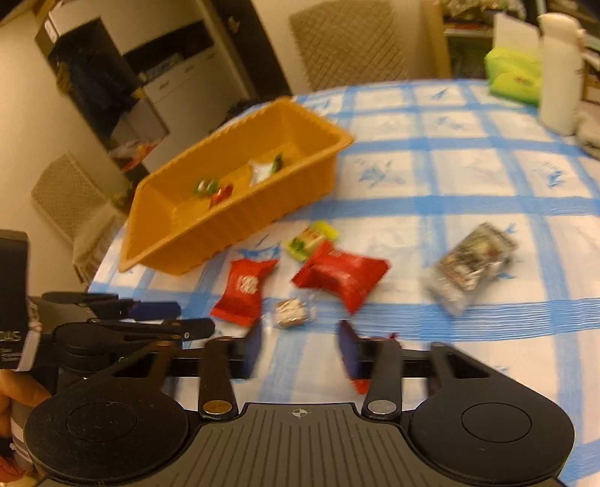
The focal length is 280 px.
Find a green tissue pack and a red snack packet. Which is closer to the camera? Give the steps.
Green tissue pack: at (501, 64), depth: about 28.8 cm
Red snack packet: at (240, 303), depth: about 22.8 cm
Depths: 22.8 < 28.8
Answer: red snack packet
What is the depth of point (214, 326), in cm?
23.2
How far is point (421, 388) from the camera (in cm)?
15.1
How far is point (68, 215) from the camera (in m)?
1.450
